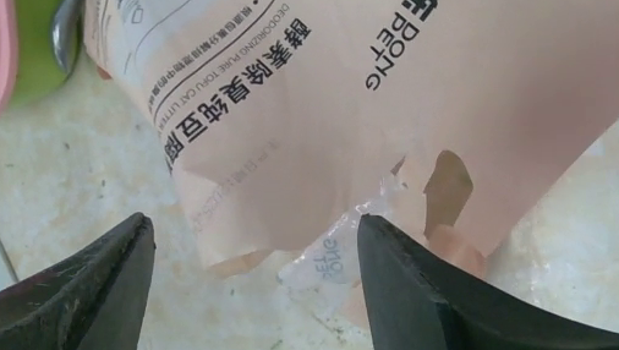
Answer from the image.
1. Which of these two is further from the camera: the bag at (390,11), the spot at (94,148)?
the spot at (94,148)
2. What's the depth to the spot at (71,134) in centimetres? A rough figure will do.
48 centimetres
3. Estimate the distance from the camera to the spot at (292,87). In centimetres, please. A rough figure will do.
24 centimetres
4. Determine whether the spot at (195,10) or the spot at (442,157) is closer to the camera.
the spot at (442,157)
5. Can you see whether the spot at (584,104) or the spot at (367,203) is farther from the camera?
the spot at (367,203)
